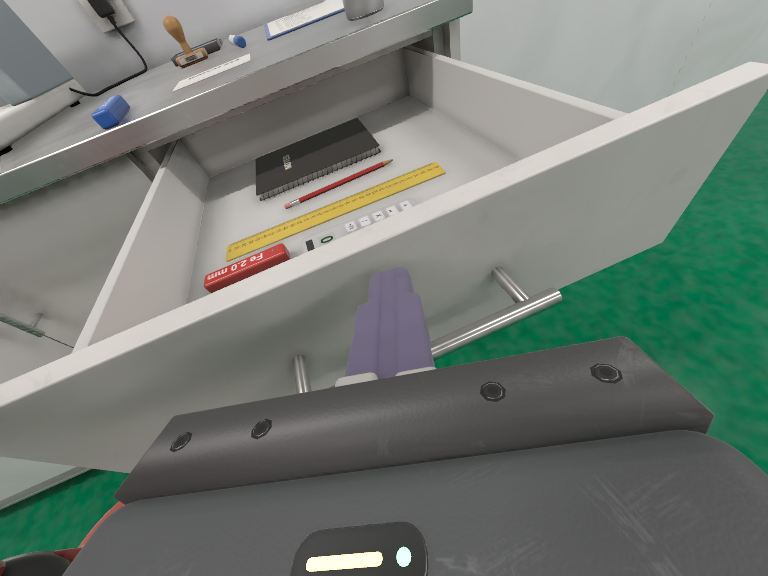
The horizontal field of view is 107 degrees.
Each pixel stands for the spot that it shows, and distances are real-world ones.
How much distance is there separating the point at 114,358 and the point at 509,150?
16.85 inches

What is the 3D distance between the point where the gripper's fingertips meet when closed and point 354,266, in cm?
2.7

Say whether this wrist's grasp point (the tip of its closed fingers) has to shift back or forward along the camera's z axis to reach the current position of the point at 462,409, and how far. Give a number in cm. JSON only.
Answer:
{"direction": "back", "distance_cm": 9.8}

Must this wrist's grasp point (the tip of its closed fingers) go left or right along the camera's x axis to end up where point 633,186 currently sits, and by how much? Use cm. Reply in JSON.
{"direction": "right", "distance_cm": 16.9}

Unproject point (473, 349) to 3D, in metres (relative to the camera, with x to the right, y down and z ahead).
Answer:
(0.321, 0.220, 1.016)

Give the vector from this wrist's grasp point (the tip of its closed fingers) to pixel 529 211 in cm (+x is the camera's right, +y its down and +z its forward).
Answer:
(8.8, -4.7, 2.8)

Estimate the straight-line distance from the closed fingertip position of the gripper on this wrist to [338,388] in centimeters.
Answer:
9.0

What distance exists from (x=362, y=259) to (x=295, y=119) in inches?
20.48

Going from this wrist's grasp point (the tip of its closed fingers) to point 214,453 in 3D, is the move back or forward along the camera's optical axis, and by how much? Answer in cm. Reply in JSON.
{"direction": "back", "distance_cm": 9.2}

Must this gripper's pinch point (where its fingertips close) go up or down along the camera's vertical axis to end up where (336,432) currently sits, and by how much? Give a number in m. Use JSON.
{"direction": "down", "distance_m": 0.030}

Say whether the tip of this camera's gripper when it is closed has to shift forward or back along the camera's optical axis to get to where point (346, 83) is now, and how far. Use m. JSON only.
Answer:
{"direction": "forward", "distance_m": 0.383}

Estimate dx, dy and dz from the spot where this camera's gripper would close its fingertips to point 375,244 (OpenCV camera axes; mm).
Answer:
(-10, -23, 5)

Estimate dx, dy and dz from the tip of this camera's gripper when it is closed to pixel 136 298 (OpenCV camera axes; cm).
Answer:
(-24.2, 1.1, 11.9)

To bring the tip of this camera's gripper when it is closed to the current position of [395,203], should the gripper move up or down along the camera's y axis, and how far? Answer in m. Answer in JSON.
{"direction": "up", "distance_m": 0.100}

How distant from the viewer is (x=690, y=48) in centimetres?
127.9

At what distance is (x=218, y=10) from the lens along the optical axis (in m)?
0.742

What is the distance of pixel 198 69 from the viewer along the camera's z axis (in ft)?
1.743

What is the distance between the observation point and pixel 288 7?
724 millimetres

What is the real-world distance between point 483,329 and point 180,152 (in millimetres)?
584

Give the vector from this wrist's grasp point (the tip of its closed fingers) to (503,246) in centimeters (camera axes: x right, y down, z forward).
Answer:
(7.8, -2.7, 4.3)
